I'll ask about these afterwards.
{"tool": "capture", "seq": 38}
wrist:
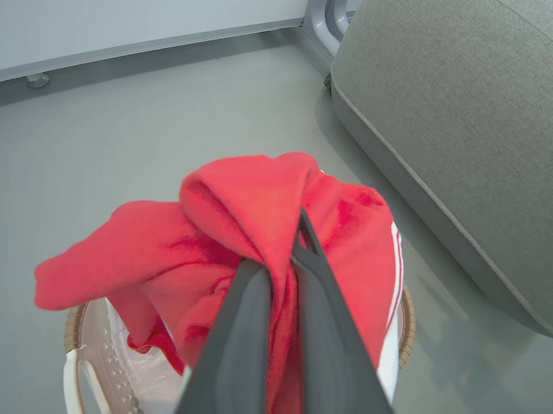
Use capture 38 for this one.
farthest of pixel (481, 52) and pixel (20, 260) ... Pixel (20, 260).
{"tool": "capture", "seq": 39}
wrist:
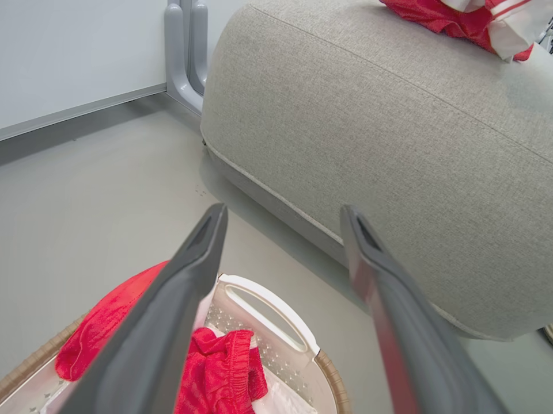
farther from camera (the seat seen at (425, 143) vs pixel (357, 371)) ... Pixel (357, 371).
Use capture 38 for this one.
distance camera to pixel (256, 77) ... 611 millimetres.
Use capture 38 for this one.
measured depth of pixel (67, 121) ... 470 millimetres.
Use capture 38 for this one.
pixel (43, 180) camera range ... 417 millimetres.
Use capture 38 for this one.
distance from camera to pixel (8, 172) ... 411 millimetres.
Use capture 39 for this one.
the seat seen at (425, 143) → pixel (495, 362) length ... 429 millimetres.
